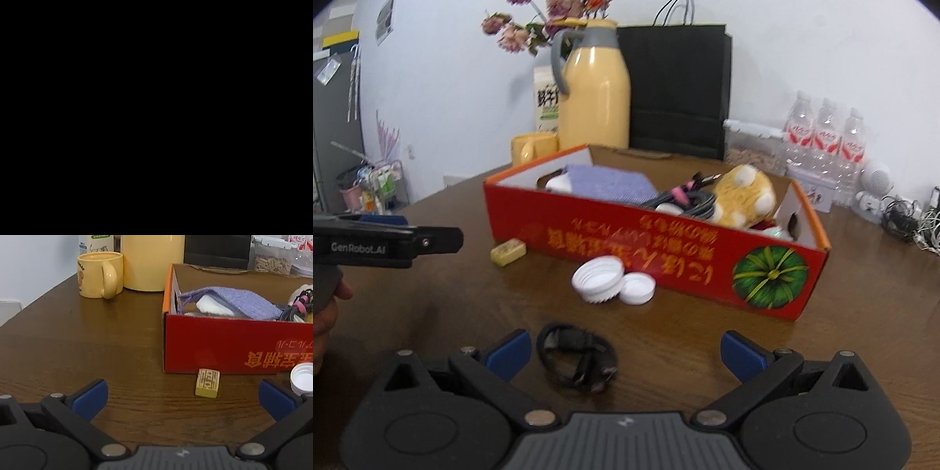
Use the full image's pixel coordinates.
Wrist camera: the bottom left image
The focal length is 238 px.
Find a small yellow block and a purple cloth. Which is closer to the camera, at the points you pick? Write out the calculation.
Small yellow block: at (208, 382), depth ≈ 22.6 cm
Purple cloth: at (236, 304), depth ≈ 28.6 cm
Comparison: 22.6 < 28.6
Closer: small yellow block
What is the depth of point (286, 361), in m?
0.25
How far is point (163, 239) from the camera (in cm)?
44.7
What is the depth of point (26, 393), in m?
0.20
